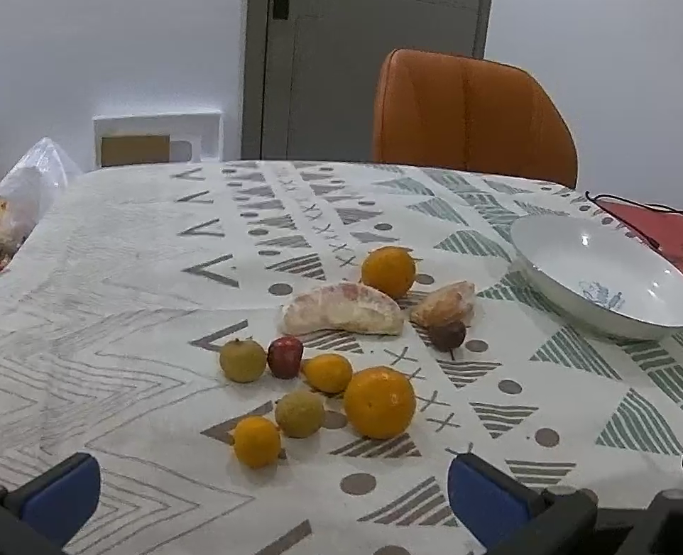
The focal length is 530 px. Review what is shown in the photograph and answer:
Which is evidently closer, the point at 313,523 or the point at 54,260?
the point at 313,523

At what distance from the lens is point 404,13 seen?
70.23 inches

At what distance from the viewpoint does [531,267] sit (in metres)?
0.430

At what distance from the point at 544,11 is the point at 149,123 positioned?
1.416 meters

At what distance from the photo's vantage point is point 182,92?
173.8cm

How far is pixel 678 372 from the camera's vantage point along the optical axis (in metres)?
0.389

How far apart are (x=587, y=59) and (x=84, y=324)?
5.058 feet

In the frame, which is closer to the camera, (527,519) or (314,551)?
(527,519)

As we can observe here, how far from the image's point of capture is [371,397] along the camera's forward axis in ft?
0.915

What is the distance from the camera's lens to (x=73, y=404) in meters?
0.270

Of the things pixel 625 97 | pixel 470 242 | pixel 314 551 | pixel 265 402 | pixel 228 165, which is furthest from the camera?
pixel 625 97

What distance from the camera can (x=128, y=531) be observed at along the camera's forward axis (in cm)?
20.4

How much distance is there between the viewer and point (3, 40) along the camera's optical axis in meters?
1.449

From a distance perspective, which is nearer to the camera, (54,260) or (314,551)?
(314,551)

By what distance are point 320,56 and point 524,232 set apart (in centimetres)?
151.3

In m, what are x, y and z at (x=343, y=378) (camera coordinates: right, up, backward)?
(0.002, -0.060, -0.312)

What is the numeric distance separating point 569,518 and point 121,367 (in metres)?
0.287

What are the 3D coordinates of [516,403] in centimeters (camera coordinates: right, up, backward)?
(11.6, -7.9, -32.6)

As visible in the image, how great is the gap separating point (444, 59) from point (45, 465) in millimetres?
1015

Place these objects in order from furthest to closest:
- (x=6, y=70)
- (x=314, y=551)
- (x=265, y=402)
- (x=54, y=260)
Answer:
1. (x=6, y=70)
2. (x=54, y=260)
3. (x=265, y=402)
4. (x=314, y=551)

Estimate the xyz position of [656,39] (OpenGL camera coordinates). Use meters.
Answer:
(0.818, 0.623, -1.077)

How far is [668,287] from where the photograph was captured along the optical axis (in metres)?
0.472

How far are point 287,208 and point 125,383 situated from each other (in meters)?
0.301
